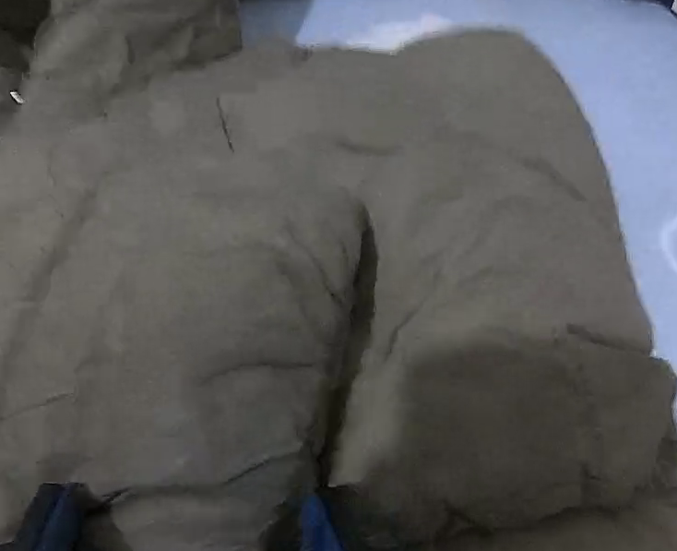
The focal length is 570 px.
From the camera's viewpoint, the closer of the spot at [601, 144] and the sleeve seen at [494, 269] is the sleeve seen at [494, 269].
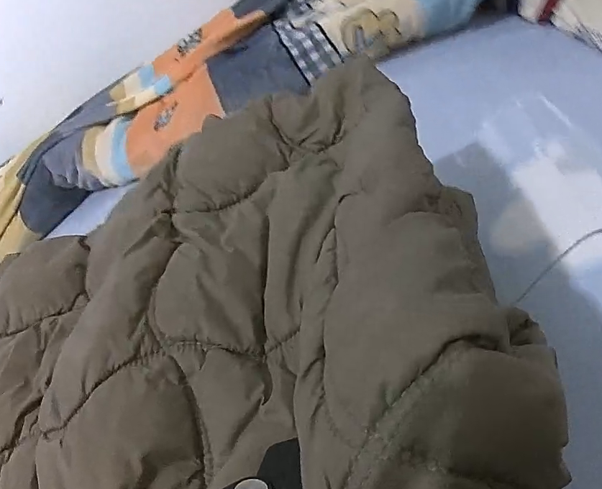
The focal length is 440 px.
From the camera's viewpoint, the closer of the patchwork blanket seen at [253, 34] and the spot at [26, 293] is the spot at [26, 293].
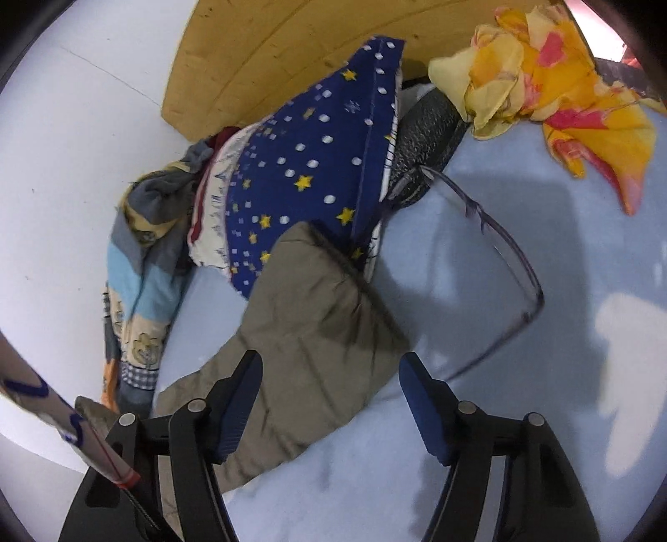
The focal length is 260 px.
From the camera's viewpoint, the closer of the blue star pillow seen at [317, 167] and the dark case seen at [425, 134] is the dark case.
